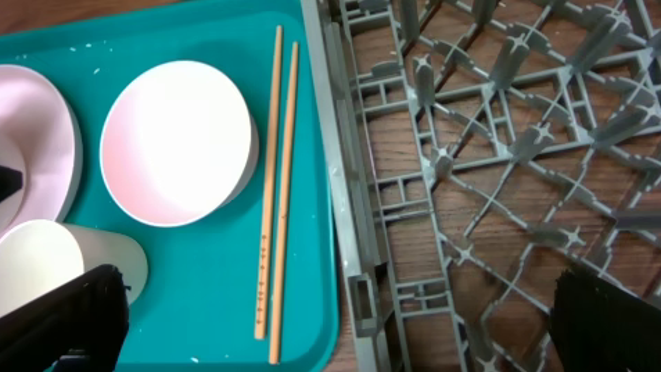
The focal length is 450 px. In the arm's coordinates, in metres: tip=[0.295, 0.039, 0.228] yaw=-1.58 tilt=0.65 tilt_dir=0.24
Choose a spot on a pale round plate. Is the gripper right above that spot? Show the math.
Pale round plate: pixel (4, 93)
Going straight down, the gripper lands at: (400, 240)
Gap right in the image ≈ -0.357 m
Gap up in the image ≈ 0.125 m
Image right, in the arm's axes = (cos(yaw), sin(yaw)) = (cos(-1.58), sin(-1.58)) = (-0.009, -1.000)
Image up, in the arm's axes = (-sin(yaw), cos(yaw)) = (1.000, -0.009)
Move = gap right × image right + gap up × image up = -0.357 × (-0.009, -1.000) + 0.125 × (1.000, -0.009) = (0.128, 0.356) m
Goal = tip + move = (0.295, 0.039) + (0.128, 0.356) = (0.423, 0.395) m
Distance to move = √(0.128² + 0.356²) = 0.378 m
Lined up (within 0.02 m)? 0.378 ≥ 0.02, so no
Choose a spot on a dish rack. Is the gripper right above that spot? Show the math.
Dish rack: pixel (543, 17)
Going straight down, the gripper lands at: (400, 240)
Gap right in the image ≈ 0.106 m
Gap up in the image ≈ 0.156 m
Image right, in the arm's axes = (cos(yaw), sin(yaw)) = (cos(-1.58), sin(-1.58)) = (-0.009, -1.000)
Image up, in the arm's axes = (-sin(yaw), cos(yaw)) = (1.000, -0.009)
Move = gap right × image right + gap up × image up = 0.106 × (-0.009, -1.000) + 0.156 × (1.000, -0.009) = (0.155, -0.107) m
Goal = tip + move = (0.295, 0.039) + (0.155, -0.107) = (0.450, -0.068) m
Distance to move = √(0.155² + (-0.107)²) = 0.188 m
Lined up (within 0.02 m)? 0.188 ≥ 0.02, so no
